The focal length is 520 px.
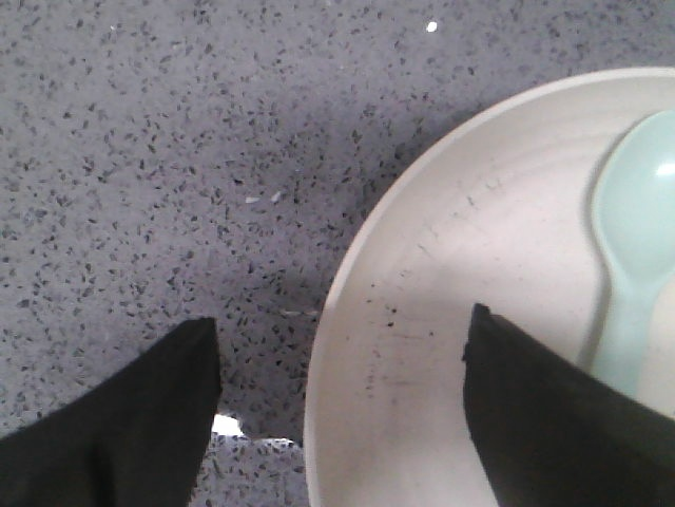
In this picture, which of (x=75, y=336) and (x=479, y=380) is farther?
(x=75, y=336)

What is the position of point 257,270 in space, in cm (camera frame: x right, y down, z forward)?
(-2.7, 1.4, 17.1)

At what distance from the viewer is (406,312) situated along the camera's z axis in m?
0.168

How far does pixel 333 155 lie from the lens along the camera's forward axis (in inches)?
6.95

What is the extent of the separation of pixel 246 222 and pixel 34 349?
0.079 meters

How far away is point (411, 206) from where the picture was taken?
154 mm

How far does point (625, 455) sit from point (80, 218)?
0.167 meters

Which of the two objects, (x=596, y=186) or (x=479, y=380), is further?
(x=596, y=186)

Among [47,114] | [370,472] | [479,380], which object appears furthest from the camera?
[47,114]

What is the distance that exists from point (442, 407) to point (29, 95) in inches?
6.88

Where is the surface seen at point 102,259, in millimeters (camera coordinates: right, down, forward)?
(-78, 10, 173)

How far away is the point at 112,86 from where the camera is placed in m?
0.182

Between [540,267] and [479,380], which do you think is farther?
[540,267]

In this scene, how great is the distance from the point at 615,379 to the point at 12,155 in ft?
0.693

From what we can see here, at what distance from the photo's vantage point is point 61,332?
169mm

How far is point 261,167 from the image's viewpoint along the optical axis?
0.578 ft

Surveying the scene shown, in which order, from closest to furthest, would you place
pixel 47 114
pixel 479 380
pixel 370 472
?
pixel 479 380, pixel 370 472, pixel 47 114

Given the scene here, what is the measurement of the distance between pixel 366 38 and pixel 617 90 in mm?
82

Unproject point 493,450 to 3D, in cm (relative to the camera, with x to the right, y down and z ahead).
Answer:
(2.9, 4.1, 9.8)

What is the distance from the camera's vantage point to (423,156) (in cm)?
14.9

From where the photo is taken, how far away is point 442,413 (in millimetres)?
163

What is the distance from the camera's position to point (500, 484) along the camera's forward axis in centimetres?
9.4

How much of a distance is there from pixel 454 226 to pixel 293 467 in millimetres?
91
